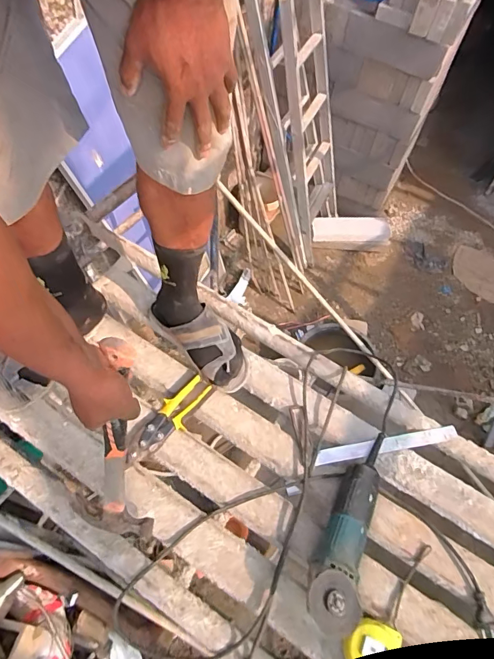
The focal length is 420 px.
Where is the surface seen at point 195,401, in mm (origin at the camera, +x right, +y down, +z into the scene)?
(-97, 134, 787)

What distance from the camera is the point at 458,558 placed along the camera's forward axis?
2.262ft

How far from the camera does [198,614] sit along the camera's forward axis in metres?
0.619

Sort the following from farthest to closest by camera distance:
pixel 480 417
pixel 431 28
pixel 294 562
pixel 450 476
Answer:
pixel 480 417 → pixel 431 28 → pixel 450 476 → pixel 294 562

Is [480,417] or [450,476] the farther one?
[480,417]

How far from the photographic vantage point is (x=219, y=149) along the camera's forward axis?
0.535m

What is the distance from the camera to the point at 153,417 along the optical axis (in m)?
0.765

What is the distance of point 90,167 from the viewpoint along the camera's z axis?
1.514 meters

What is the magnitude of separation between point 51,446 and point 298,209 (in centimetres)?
233.7

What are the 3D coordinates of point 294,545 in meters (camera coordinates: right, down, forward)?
(0.078, 0.354, 0.687)

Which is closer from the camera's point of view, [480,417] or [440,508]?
[440,508]

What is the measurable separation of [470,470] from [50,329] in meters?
0.746

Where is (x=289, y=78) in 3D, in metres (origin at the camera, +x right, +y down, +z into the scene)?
(0.222, -1.309, 2.184)

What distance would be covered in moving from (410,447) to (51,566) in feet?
4.835

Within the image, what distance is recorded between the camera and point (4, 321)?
0.354 m

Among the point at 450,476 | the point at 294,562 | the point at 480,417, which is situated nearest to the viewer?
the point at 294,562

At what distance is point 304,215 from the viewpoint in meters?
2.810

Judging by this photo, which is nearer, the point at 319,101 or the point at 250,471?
the point at 250,471

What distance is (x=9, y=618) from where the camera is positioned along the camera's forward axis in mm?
1474

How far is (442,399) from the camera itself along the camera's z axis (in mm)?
2640

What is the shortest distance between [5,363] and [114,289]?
263 millimetres

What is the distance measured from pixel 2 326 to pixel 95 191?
1.331 m

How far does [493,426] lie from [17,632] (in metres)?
2.510
